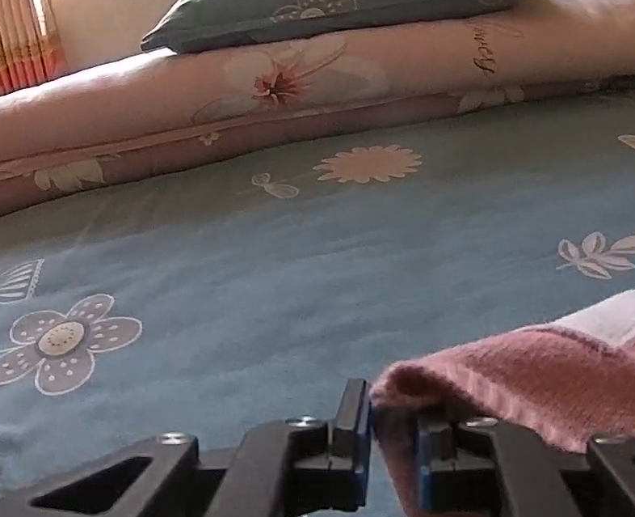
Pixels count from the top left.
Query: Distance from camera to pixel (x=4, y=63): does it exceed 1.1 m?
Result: Yes.
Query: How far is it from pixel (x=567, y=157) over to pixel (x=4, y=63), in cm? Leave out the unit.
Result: 236.1
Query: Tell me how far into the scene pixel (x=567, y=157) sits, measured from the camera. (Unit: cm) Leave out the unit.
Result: 73.4
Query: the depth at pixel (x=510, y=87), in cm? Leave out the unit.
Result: 95.0
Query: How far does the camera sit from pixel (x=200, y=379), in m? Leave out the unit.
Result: 0.474
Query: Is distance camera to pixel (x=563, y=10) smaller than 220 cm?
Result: Yes.
